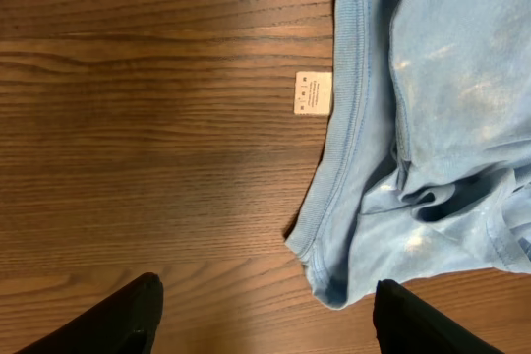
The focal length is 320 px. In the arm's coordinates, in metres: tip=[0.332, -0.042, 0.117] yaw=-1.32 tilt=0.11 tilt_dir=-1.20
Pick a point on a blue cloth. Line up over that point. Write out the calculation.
Blue cloth: pixel (444, 195)
Spot straight below the gripper: (248, 146)
Error right in the picture ≈ 0.140 m
Error up in the picture ≈ -0.038 m
Picture right, in the arm's axes = (cos(yaw), sin(yaw)) = (cos(-1.32), sin(-1.32)) = (0.248, -0.969)
Picture up, in the arm's axes = (-sin(yaw), cos(yaw)) = (0.969, 0.248)
Move = error right × picture right + error up × picture up = 0.140 × (0.248, -0.969) + (-0.038) × (0.969, 0.248) = (-0.002, -0.145) m
Target = tip + move = (0.332, -0.042) + (-0.002, -0.145) = (0.330, -0.187) m
Length of the move = √((-0.002)² + (-0.145)²) = 0.145 m
Lined up before the move (within 0.02 m)? 0.145 ≥ 0.02, so no
